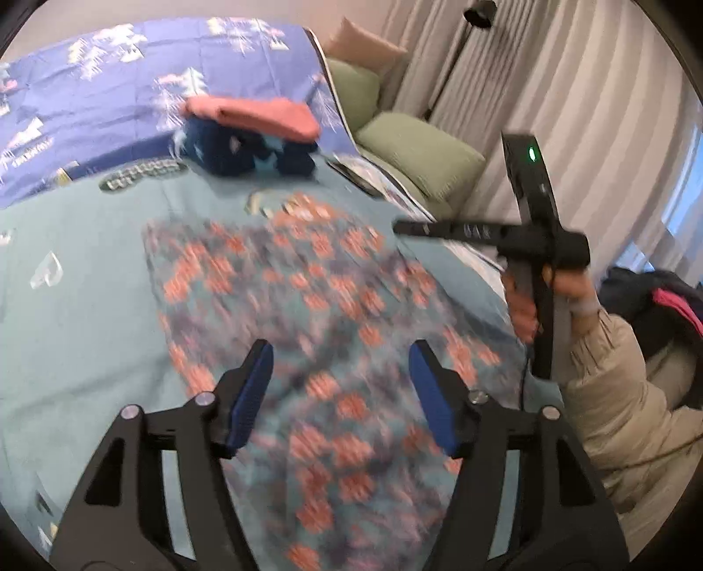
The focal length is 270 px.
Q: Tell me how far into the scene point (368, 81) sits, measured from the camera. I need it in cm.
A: approximately 106.7 cm
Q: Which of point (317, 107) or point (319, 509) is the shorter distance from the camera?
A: point (319, 509)
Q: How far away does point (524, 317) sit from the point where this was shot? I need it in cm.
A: approximately 17.9 cm
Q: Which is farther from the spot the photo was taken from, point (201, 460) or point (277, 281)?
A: point (277, 281)
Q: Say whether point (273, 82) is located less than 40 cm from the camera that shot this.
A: no
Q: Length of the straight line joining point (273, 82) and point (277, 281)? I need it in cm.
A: approximately 93.1 cm
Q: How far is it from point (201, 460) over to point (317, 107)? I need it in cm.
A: approximately 106.5 cm
